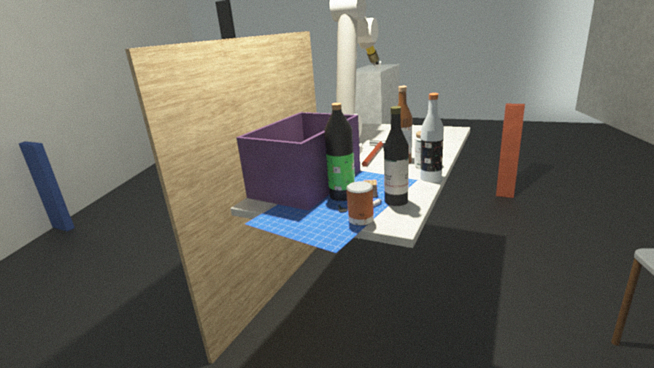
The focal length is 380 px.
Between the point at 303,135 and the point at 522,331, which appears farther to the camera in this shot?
the point at 522,331

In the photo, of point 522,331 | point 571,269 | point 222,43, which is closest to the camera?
point 222,43

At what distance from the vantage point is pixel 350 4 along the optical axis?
151.4 cm

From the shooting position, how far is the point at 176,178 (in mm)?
1394

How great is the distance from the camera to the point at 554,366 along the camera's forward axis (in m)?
1.54

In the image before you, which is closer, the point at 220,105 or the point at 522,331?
the point at 220,105

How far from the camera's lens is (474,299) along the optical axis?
193.9 centimetres

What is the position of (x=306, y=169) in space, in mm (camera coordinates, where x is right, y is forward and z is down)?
(-64, 1152, -43)

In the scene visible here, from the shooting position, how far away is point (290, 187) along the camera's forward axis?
119.9 centimetres

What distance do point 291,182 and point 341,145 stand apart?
197 millimetres

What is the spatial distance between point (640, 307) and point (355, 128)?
1.65 metres

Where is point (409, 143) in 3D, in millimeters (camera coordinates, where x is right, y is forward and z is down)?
(327, 1488, -160)

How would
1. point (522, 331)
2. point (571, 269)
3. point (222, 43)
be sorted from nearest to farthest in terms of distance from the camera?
point (222, 43)
point (522, 331)
point (571, 269)

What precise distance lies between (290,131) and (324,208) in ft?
1.38

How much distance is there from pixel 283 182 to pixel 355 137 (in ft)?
1.18

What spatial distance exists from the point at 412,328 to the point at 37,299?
2.15 meters

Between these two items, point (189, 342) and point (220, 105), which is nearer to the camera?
point (220, 105)

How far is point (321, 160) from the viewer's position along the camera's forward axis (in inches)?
48.13

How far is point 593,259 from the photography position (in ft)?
7.09

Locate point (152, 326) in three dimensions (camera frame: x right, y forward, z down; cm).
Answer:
(-89.5, 193.9, 73.0)

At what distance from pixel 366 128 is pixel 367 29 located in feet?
1.74

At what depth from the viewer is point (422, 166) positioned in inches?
52.07

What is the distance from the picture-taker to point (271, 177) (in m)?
1.22
